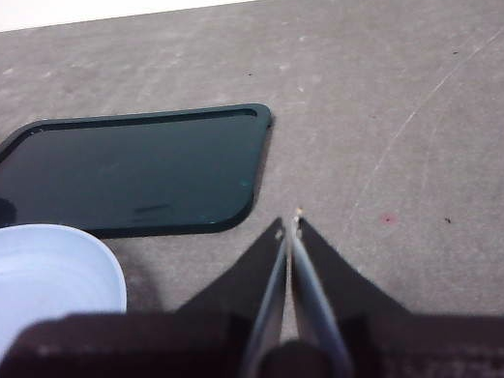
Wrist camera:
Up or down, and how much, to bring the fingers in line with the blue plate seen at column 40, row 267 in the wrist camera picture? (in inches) down by 4.3 in
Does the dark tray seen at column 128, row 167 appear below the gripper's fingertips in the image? nope
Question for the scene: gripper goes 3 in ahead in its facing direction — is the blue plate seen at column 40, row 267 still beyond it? yep
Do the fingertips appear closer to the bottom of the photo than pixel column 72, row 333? nope
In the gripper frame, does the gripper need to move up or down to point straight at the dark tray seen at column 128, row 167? down
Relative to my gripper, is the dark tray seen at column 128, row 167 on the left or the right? left
